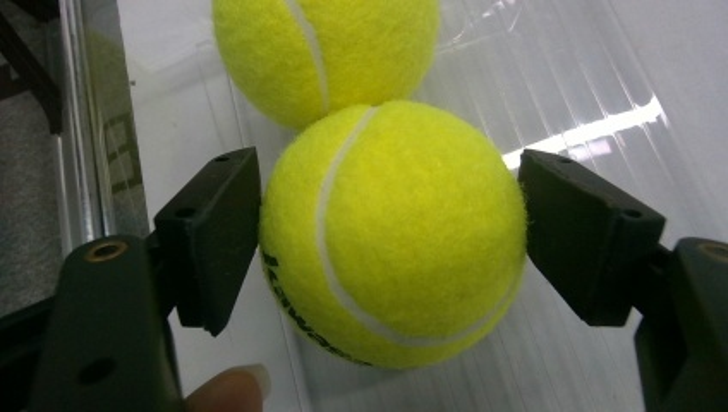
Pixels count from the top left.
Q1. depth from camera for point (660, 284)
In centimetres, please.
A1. I'd estimate 7.1cm.

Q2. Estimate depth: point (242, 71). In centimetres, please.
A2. I'd say 10.1cm.

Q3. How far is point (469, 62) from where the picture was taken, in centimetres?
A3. It's about 14.5cm away.

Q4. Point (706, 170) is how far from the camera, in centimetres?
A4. I'd estimate 12.5cm.

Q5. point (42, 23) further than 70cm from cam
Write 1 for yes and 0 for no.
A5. 1

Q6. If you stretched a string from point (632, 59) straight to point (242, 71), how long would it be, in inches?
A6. Just about 5.4in.

